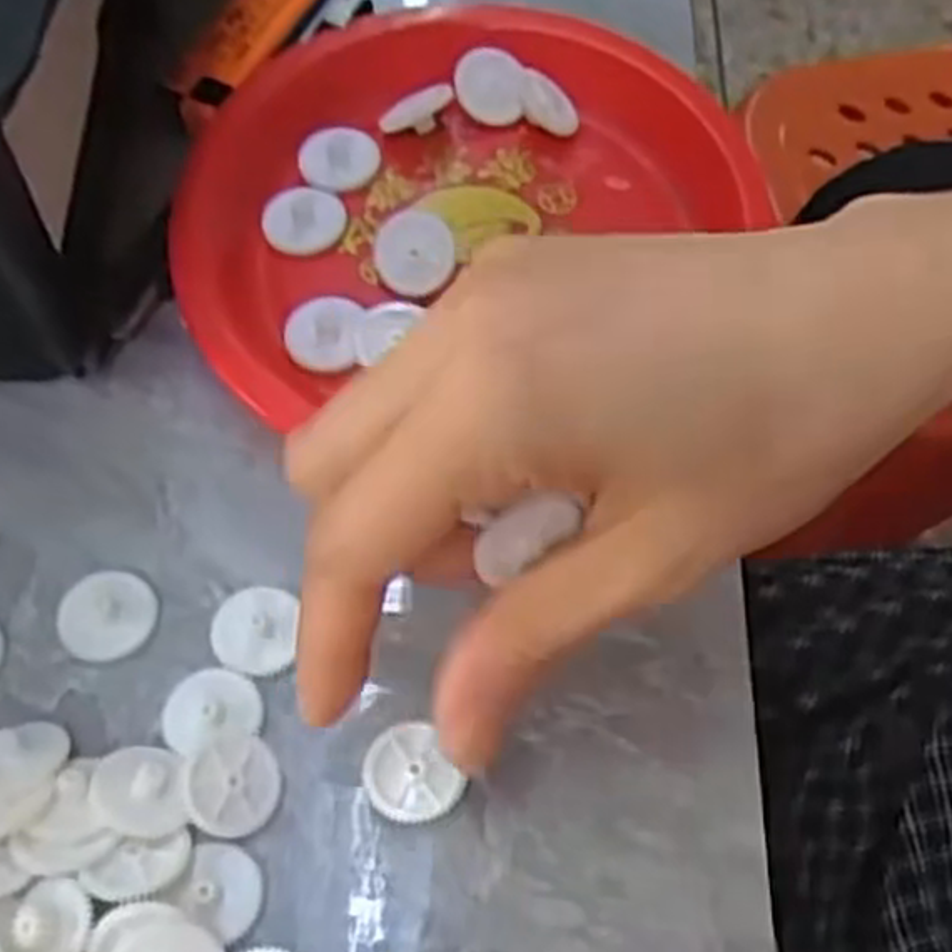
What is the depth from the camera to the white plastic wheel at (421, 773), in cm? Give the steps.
Edges: (361, 778), (467, 778)
True size across the view ≈ 2.3 cm
Size in the image = 467 - 361 = 106 px
Focal length ≈ 1200 px
Distance = focal length × true size / size in the image = 1200 × 2.3 / 106 = 26.0 cm
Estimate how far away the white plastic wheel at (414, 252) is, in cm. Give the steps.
Edges: (414, 206), (414, 299)
True size across the view ≈ 2.5 cm
Size in the image = 299 - 206 = 93 px
Distance = focal length × true size / size in the image = 1200 × 2.5 / 93 = 32.3 cm
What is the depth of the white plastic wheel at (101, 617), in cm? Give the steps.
Edges: (55, 615), (159, 615)
True size across the view ≈ 2.4 cm
Size in the image = 159 - 55 = 104 px
Distance = focal length × true size / size in the image = 1200 × 2.4 / 104 = 27.7 cm
